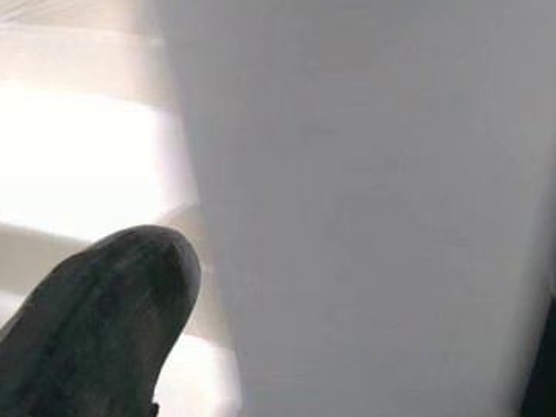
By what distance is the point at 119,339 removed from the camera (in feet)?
0.25

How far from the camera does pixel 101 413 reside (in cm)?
7.1

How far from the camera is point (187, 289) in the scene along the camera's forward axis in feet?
0.32

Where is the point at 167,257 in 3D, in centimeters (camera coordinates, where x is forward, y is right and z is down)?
(9.2, -1.6, 0.7)

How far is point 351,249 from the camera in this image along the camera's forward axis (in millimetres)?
61

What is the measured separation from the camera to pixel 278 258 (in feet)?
0.21

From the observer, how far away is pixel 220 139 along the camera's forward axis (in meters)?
0.06

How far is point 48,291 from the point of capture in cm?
7.5

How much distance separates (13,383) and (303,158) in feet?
0.12

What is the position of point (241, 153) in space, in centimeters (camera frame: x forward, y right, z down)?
(6.1, -0.3, -0.5)

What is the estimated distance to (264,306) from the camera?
68 mm

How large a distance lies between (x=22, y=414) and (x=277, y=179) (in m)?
0.03

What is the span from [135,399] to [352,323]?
0.03 metres

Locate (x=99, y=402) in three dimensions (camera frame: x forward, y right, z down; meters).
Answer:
(0.070, -0.019, 0.021)

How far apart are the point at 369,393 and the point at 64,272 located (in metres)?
0.04

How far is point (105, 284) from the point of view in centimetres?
7.7
